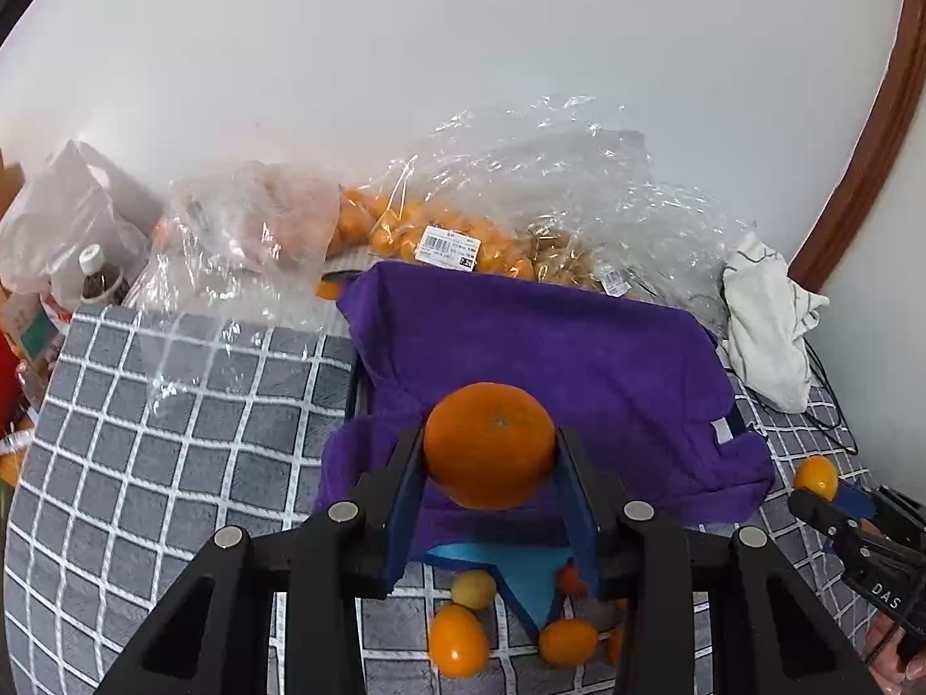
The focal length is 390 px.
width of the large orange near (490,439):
1.5 inches.
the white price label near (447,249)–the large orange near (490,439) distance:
11.5 inches.
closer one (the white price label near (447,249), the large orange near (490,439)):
The large orange.
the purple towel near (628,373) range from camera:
13.6 inches.
